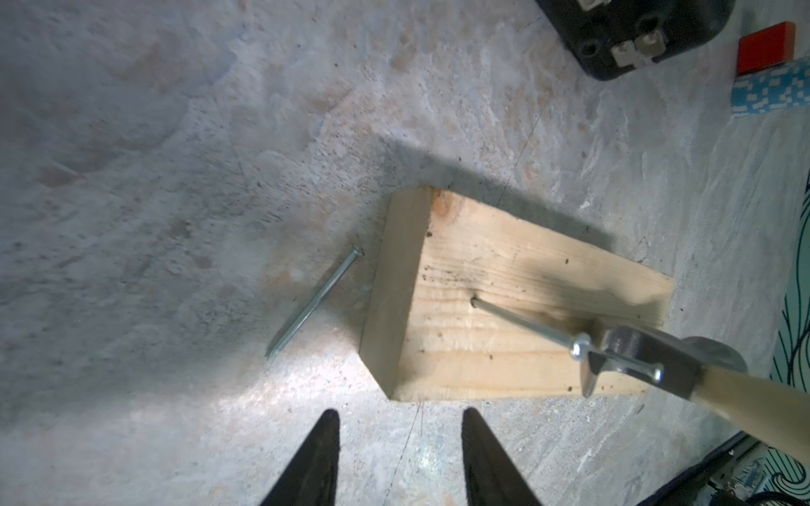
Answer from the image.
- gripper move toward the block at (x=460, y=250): right: 2.3 centimeters, up: 4.0 centimeters, forward: 3.9 centimeters
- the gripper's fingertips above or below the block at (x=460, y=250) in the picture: below
